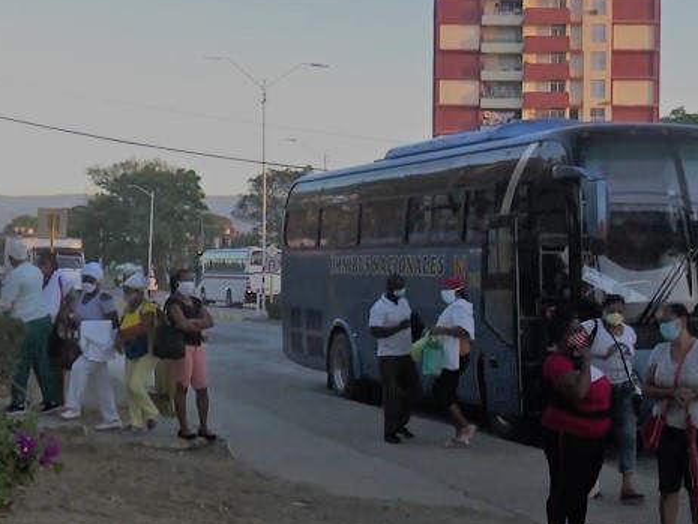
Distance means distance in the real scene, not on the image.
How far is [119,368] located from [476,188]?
32.9 ft

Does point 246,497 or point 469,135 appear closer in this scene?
point 246,497

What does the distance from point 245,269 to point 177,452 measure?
55.1 metres

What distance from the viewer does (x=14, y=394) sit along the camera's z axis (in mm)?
13790

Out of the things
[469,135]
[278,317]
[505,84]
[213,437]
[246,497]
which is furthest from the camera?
[505,84]

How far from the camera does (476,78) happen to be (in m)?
52.3

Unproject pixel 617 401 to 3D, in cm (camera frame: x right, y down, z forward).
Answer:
(216, 112, 1006)

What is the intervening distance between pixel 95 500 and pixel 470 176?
809 centimetres

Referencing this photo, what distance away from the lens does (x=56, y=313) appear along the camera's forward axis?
1379cm

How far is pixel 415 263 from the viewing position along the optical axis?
16.3 m

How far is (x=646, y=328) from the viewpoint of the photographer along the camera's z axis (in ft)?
41.1

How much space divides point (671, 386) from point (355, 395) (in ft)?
34.8

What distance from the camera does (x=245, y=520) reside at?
27.1 feet

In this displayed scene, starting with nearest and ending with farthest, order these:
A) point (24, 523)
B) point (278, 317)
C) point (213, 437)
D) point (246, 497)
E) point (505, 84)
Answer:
point (24, 523)
point (246, 497)
point (213, 437)
point (278, 317)
point (505, 84)

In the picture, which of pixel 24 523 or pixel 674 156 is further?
pixel 674 156

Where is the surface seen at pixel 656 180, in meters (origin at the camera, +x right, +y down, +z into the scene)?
(3.17, -0.83, 12.89)

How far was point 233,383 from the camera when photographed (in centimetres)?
2033

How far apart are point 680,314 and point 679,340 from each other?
0.55ft

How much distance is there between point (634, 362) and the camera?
1244 centimetres

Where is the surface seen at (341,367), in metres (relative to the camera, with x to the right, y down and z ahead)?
(-0.11, 1.56, 18.65)

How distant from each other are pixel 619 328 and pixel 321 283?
966 cm

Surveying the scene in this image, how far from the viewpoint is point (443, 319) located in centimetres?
1289
